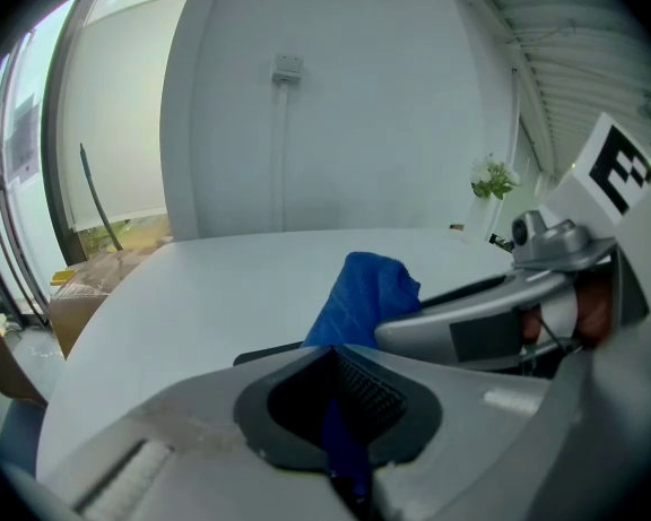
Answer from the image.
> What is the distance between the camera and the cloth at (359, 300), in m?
0.101 metres.
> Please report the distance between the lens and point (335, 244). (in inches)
16.5 inches.
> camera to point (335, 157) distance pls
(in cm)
53.9 centimetres.
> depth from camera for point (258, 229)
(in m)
0.559 metres.
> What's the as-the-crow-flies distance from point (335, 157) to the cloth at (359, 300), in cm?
58.2 centimetres.
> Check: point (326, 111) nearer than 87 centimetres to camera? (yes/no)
Yes.
